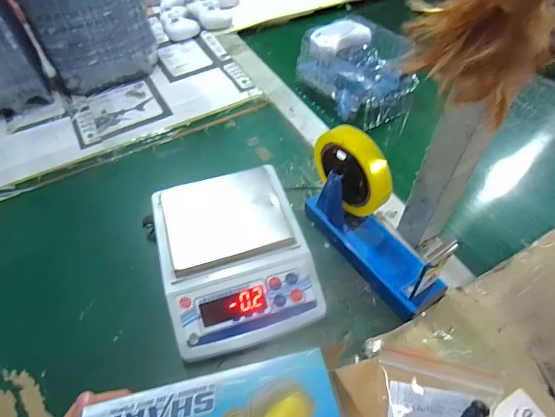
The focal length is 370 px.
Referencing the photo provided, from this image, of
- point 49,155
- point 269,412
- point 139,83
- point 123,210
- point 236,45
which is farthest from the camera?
point 236,45

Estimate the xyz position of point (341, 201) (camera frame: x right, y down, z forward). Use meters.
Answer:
(0.079, -0.009, 0.453)

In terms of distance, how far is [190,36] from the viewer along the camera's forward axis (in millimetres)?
863

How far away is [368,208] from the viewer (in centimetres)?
42.6

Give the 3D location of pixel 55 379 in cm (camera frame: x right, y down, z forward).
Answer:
(-24.9, 19.2, 41.4)

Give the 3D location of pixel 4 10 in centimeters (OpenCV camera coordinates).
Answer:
(-44.5, -32.1, 59.9)

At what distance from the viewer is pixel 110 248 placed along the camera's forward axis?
517mm

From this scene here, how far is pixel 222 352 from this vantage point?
0.42 m

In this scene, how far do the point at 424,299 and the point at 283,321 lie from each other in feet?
0.54

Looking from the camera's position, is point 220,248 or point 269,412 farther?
point 220,248

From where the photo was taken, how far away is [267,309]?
0.43 meters

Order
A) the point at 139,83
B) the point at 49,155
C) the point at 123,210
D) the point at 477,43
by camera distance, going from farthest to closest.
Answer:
the point at 139,83 → the point at 49,155 → the point at 123,210 → the point at 477,43

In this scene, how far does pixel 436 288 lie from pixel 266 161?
0.33 m

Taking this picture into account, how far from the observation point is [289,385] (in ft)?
0.99

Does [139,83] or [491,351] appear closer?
[491,351]

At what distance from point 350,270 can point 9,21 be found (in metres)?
0.68

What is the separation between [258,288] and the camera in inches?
16.78

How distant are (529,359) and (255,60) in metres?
0.70

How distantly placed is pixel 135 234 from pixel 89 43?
380mm

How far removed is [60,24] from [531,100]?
2.838ft

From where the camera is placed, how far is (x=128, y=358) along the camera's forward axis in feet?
1.40

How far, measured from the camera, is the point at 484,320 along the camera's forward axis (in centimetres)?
43.6

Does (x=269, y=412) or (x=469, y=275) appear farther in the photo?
(x=469, y=275)
